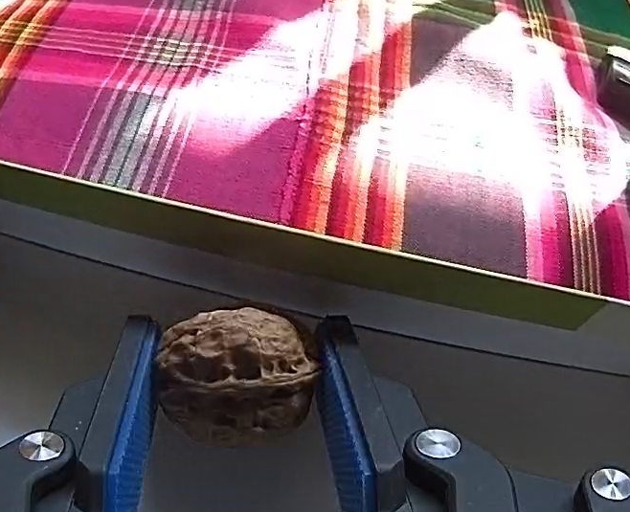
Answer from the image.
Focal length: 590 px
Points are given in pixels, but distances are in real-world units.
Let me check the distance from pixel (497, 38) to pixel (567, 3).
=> 5.5 cm.
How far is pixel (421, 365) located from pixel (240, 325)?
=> 5.0 cm.
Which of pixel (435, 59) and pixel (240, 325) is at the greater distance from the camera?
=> Pixel (435, 59).
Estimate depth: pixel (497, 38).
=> 20.1 cm.
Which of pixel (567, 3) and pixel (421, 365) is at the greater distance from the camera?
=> Pixel (567, 3).
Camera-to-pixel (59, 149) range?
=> 15.8 cm.
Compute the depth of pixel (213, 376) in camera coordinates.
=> 10.3 cm.
